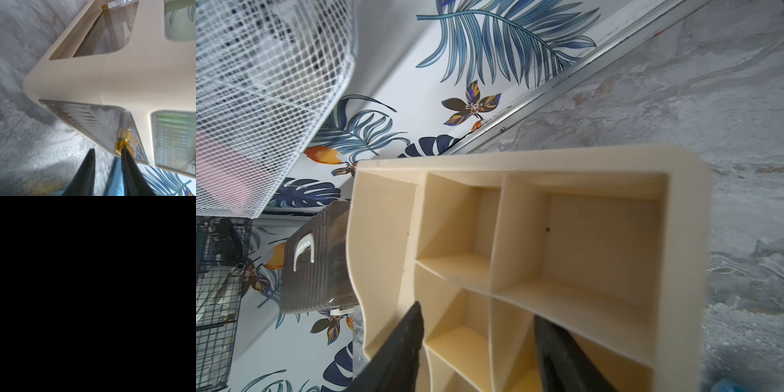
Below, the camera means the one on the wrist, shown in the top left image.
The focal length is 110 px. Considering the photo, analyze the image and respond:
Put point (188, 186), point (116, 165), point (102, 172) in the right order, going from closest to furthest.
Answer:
1. point (102, 172)
2. point (116, 165)
3. point (188, 186)

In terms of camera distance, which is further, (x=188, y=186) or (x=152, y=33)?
(x=188, y=186)

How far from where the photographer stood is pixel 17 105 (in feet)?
0.28

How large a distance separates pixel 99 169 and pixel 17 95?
17.4cm

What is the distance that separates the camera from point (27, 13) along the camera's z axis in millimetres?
86

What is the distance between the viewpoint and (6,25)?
0.250ft

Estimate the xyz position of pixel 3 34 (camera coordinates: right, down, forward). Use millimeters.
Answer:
(-60, -39, 75)

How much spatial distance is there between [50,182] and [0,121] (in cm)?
7.2

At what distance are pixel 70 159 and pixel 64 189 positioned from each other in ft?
0.09

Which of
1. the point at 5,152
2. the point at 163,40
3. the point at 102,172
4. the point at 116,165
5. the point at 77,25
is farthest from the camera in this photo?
the point at 116,165

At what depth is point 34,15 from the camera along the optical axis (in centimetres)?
9.0

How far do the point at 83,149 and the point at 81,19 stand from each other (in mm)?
146

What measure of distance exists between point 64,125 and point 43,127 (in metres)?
0.02

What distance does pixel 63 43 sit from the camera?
87mm

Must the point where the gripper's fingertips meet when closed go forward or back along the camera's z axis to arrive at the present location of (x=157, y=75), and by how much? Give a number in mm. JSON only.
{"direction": "back", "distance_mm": 56}

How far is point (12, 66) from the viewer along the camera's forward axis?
8.0cm

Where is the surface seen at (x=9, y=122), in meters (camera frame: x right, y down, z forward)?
(-0.059, 0.015, 0.081)

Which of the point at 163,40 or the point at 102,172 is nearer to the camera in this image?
the point at 163,40

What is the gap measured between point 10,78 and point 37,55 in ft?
0.09

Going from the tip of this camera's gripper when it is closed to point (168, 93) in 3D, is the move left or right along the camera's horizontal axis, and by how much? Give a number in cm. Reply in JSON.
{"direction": "right", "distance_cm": 1.6}

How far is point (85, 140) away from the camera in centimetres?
15.7

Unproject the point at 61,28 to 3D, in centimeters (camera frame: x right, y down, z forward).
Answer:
(-3.6, -6.5, 11.2)

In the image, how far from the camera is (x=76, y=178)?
67 mm

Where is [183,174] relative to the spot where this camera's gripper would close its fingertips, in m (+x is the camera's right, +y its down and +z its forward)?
(0.087, 0.035, 0.022)

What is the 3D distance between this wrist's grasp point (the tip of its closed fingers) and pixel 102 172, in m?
0.14

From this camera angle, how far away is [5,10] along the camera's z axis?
7.5cm

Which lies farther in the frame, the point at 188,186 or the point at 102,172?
the point at 188,186
